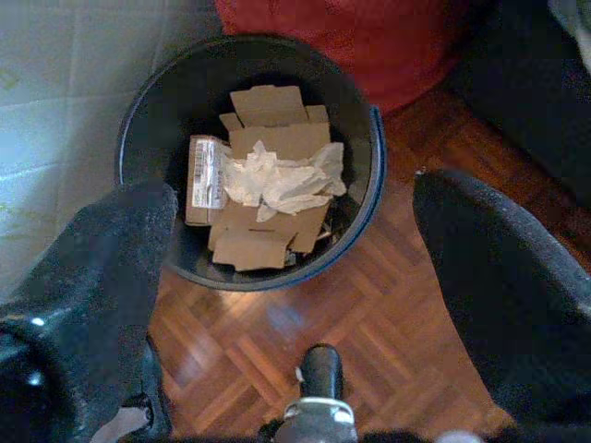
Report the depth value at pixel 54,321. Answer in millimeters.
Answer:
54
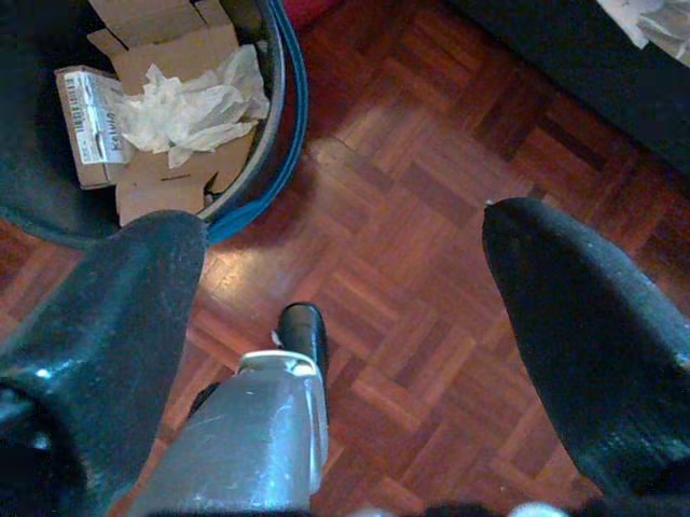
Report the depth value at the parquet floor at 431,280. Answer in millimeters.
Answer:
639
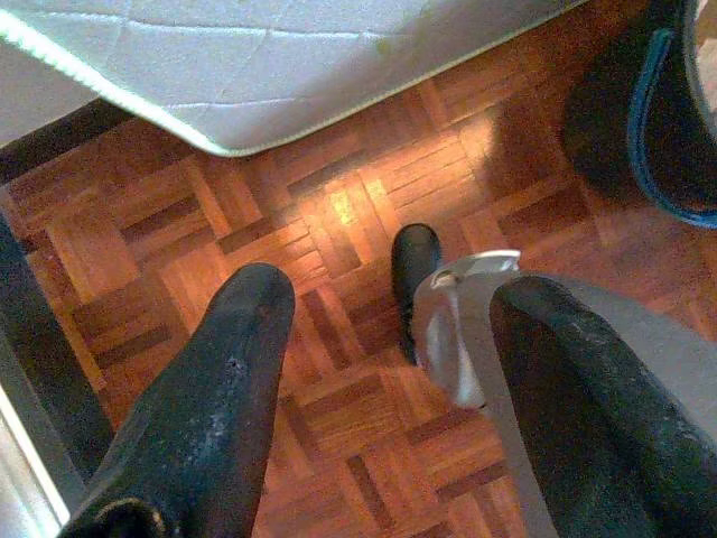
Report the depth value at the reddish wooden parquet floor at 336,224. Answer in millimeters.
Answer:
633
